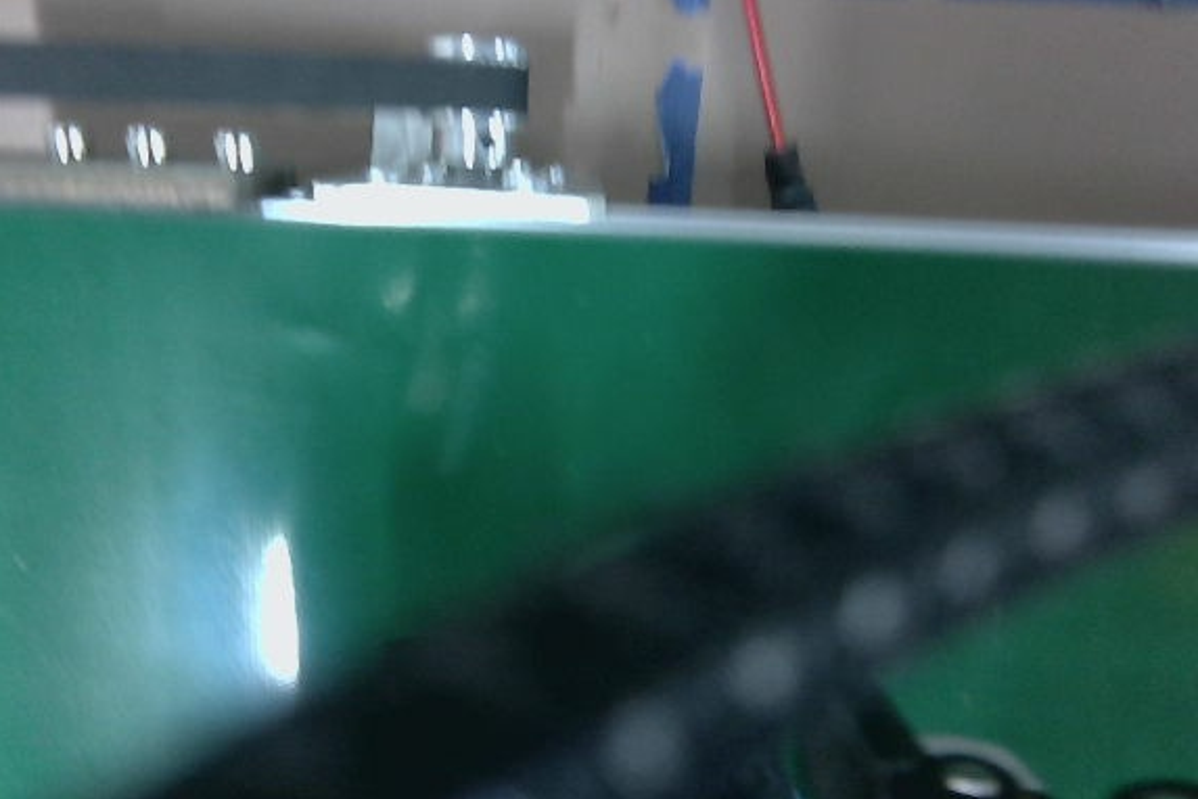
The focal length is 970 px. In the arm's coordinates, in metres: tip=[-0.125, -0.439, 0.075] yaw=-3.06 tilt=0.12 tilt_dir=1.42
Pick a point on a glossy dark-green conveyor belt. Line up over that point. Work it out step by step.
Glossy dark-green conveyor belt: pixel (182, 459)
Going straight down, the gripper lands at: (607, 650)
Offset right in the image ≈ -0.071 m
Offset up in the image ≈ 0.037 m
Image right, in the arm's axes = (cos(yaw), sin(yaw)) = (cos(-3.06), sin(-3.06)) = (-0.997, -0.082)
Image up, in the arm's axes = (-sin(yaw), cos(yaw)) = (0.082, -0.997)
Move = offset right · image right + offset up · image up = -0.071 · (-0.997, -0.082) + 0.037 · (0.082, -0.997) = (0.074, -0.031) m
Goal = tip + move = (-0.125, -0.439) + (0.074, -0.031) = (-0.051, -0.470) m
Length of the move = √(0.074² + (-0.031)²) = 0.080 m
Lined up before the move (within 0.02 m)? 0.080 ≥ 0.02, so no
